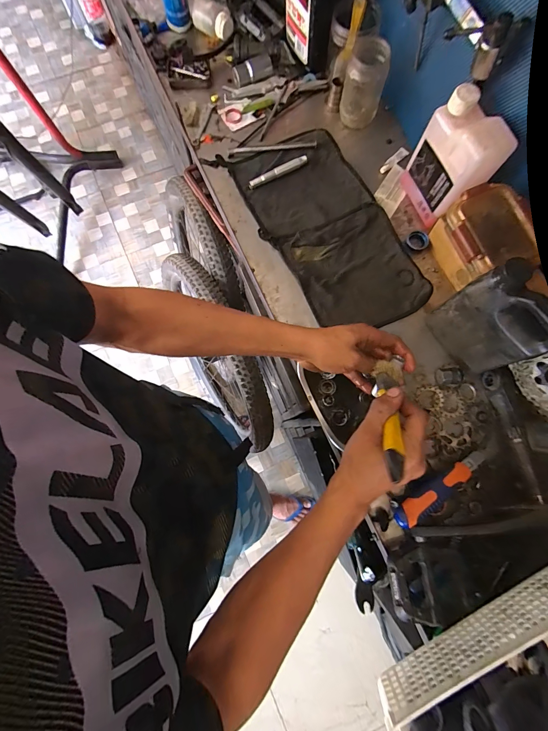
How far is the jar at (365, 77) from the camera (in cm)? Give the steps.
Opposite edges: (378, 36), (350, 129)
Physical span across the view ≈ 18.6 cm
Apparent span = √((378 − 350)² + (129 − 36)²) = 97 px
Focal length ≈ 310 px
Distance = focal length × physical span ÷ apparent span = 310 × 18.6 ÷ 97 = 59.4 cm
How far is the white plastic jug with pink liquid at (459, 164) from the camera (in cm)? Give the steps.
Opposite edges: (406, 196), (502, 118)
Physical span across the view ≈ 20.8 cm
Apparent span = √((502 − 406)² + (196 − 118)²) = 124 px
Distance = focal length × physical span ÷ apparent span = 310 × 20.8 ÷ 124 = 52.0 cm
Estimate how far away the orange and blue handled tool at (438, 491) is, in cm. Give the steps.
Opposite edges: (395, 521), (483, 456)
Physical span across the view ≈ 17.5 cm
Apparent span = √((483 − 395)² + (521 − 456)²) = 109 px
Distance = focal length × physical span ÷ apparent span = 310 × 17.5 ÷ 109 = 49.8 cm
